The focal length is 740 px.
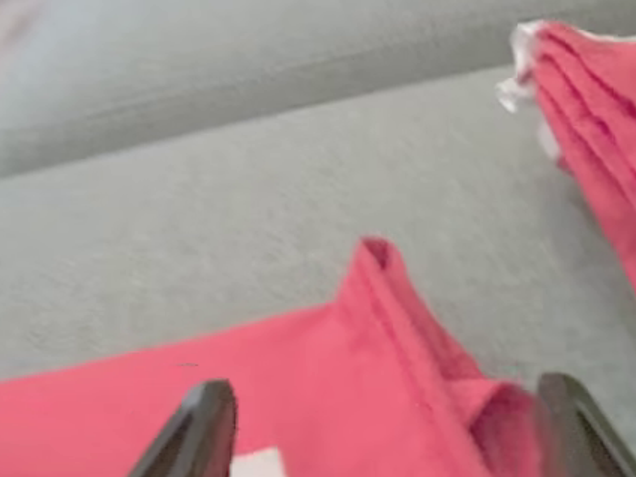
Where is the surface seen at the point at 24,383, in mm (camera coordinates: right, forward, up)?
(-77, 197, -38)

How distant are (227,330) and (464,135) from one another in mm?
135

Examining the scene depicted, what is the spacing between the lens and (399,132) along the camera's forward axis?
0.998 ft

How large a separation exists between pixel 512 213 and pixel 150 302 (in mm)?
117

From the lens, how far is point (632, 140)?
17.2 centimetres

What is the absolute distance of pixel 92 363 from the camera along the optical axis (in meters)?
0.200

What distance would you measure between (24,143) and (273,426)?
427 millimetres

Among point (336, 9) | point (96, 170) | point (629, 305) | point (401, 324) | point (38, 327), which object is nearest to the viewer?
point (401, 324)

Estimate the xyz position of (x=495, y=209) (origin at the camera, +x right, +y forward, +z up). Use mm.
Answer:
(57, 238, 9)

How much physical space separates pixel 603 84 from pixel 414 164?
3.76 inches

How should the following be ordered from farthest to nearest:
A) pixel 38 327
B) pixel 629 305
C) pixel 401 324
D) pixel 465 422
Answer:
pixel 38 327 → pixel 629 305 → pixel 401 324 → pixel 465 422

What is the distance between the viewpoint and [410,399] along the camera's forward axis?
15.1 centimetres

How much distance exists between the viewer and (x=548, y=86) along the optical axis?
0.200 meters

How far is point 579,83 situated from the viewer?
0.192 meters

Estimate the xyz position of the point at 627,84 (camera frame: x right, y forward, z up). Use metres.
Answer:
(0.076, 0.183, 0.038)

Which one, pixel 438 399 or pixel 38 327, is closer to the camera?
pixel 438 399

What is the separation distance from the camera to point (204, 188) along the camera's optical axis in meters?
0.298

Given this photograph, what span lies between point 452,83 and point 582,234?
143mm

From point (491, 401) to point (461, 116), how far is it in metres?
0.176

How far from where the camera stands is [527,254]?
0.703ft

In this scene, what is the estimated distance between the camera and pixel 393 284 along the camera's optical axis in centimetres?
17.7

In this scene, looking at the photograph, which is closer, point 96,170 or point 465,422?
point 465,422
